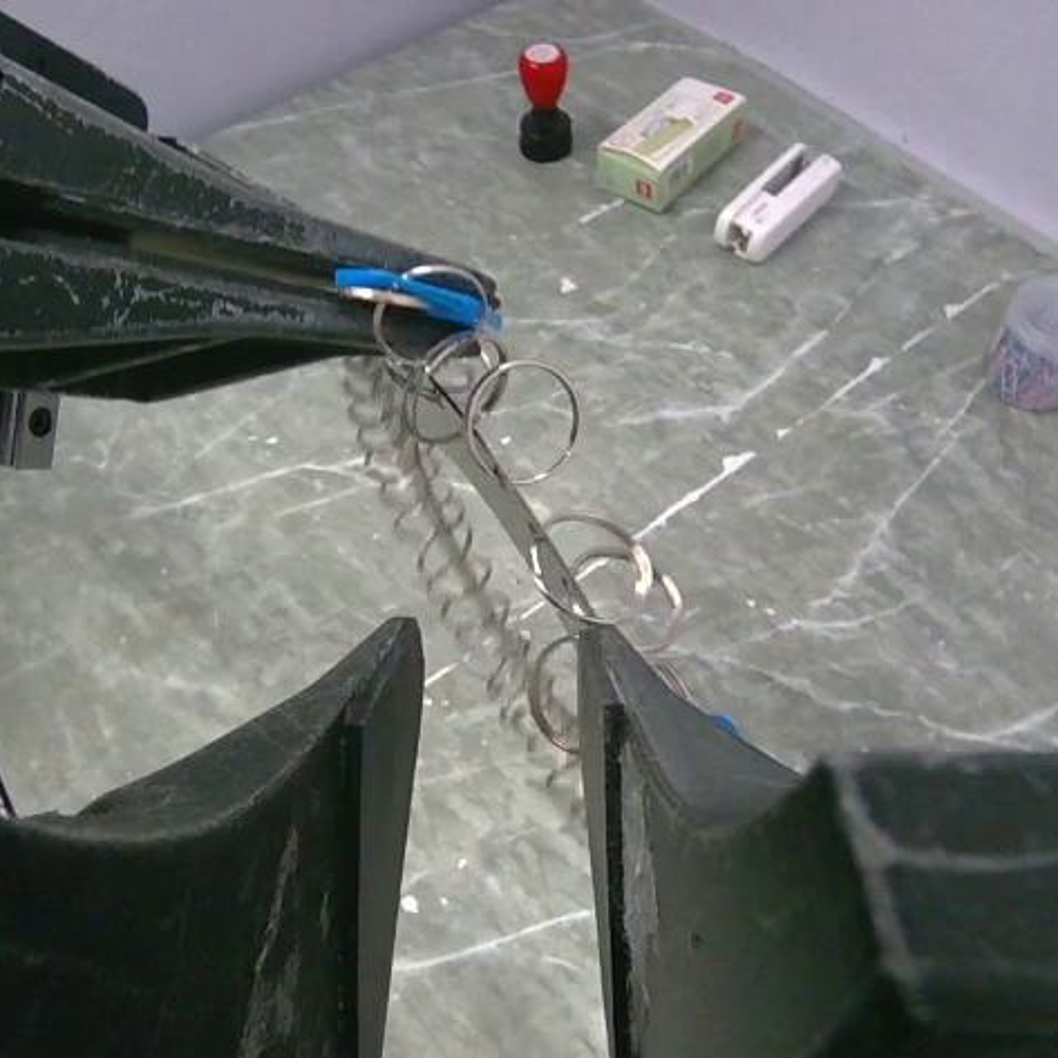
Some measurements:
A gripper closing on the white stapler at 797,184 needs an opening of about 4.4 centimeters.
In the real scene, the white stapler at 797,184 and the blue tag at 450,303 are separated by 53.6 centimeters, point to point.
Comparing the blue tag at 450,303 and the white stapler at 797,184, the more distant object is the white stapler.
